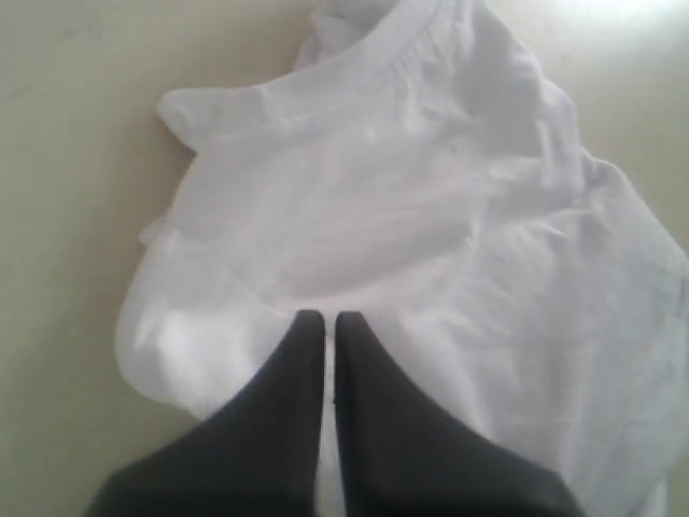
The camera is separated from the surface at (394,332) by 22.7 centimeters.
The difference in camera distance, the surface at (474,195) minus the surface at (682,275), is -9.6 centimeters.
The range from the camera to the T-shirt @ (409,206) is 24.2 centimeters.
